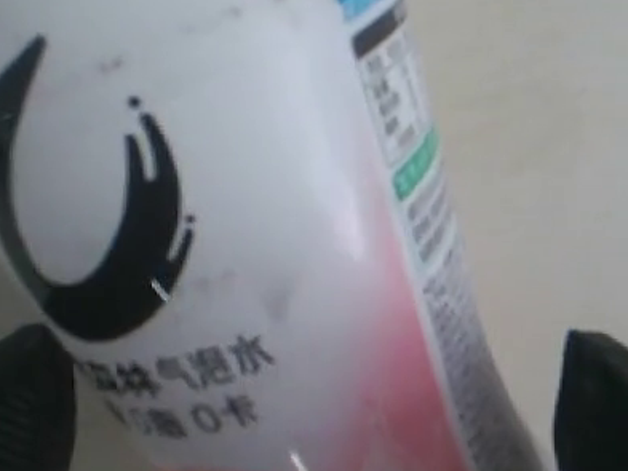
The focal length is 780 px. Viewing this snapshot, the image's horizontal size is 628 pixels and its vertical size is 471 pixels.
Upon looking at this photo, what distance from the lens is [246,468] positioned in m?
0.103

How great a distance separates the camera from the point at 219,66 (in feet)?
0.265

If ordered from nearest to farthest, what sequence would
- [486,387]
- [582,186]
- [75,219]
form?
[75,219] < [486,387] < [582,186]

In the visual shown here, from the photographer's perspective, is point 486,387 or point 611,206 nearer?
point 486,387

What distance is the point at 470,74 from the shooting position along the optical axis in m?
0.153

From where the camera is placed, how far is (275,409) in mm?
98

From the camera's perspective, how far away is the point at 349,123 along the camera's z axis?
0.292 ft

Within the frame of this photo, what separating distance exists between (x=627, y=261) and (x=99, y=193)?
0.414 ft

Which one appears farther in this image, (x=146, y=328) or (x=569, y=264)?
(x=569, y=264)

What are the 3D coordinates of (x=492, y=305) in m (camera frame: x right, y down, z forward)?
(0.038, 0.015, 0.170)

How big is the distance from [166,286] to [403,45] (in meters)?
0.041

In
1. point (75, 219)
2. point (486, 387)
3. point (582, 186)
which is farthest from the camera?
point (582, 186)

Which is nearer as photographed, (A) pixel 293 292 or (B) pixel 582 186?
(A) pixel 293 292

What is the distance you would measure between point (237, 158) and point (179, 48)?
0.043 ft

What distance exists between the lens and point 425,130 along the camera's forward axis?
0.339 feet

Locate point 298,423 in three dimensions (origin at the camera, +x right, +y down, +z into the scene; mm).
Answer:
(-2, 23, 99)

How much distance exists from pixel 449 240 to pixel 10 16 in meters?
0.062

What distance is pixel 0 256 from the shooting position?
9.5cm

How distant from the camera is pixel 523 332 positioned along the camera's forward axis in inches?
6.81

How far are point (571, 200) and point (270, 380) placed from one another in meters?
0.094

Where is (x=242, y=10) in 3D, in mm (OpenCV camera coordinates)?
(-7, -23, 80)

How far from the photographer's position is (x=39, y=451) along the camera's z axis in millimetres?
108
